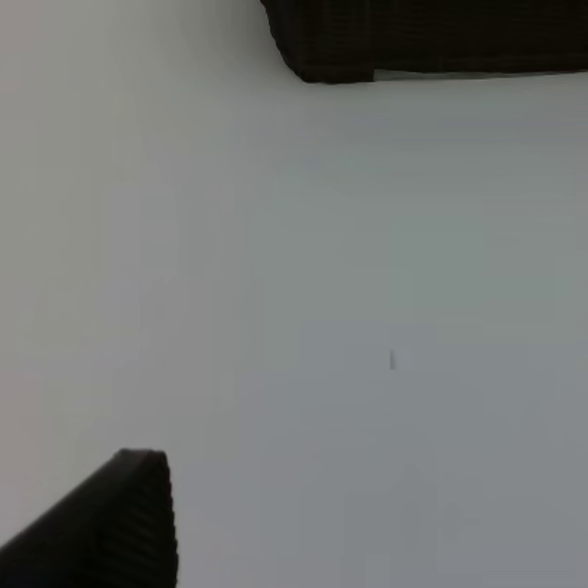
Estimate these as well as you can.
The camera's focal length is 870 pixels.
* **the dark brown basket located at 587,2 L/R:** right
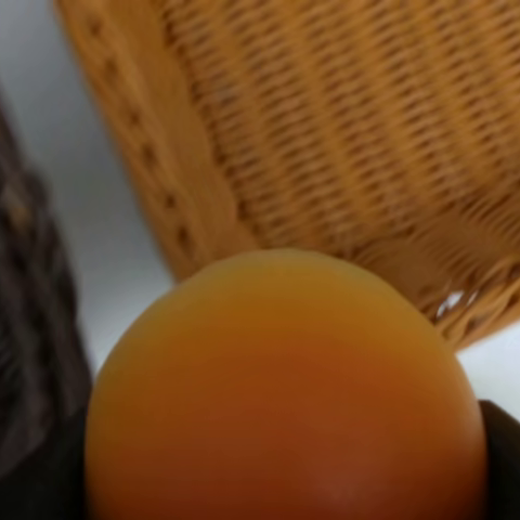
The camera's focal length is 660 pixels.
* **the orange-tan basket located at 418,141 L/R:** right
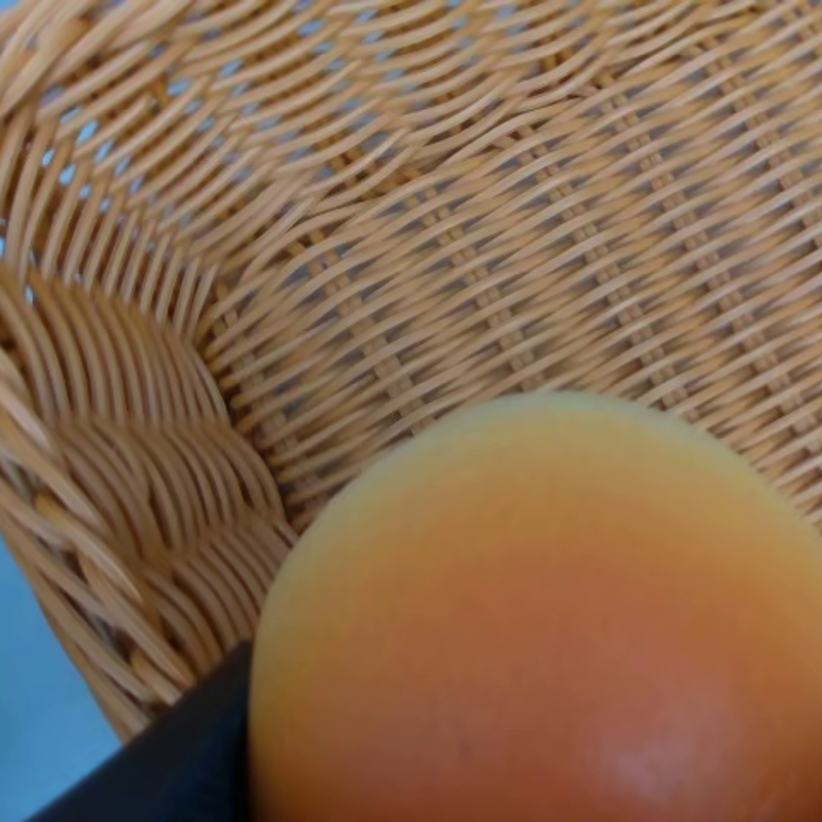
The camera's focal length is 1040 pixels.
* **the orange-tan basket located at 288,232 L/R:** left
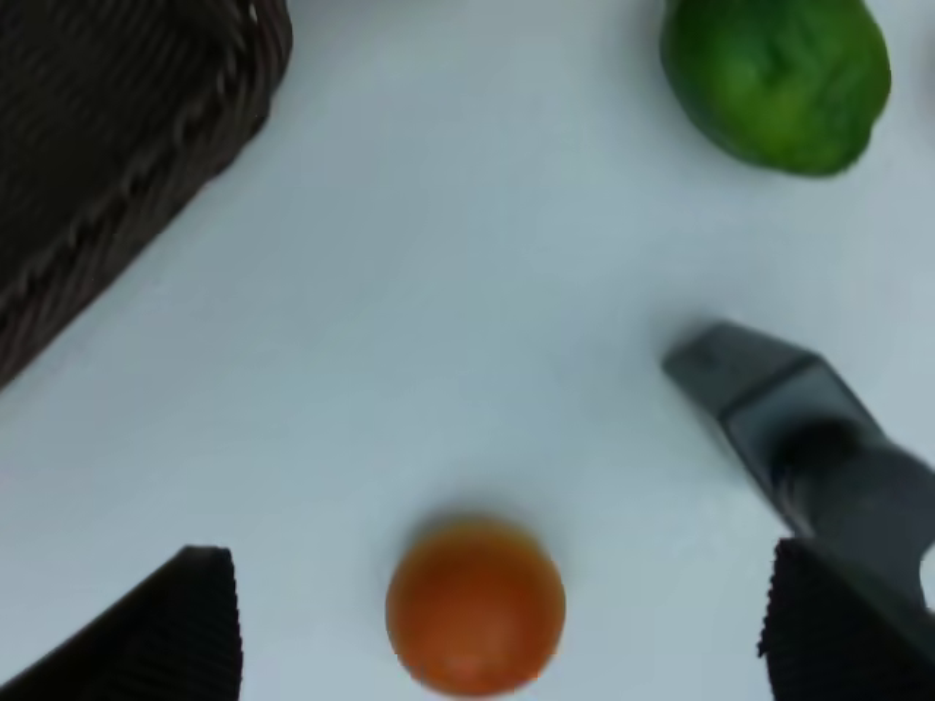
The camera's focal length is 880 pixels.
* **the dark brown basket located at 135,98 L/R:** left
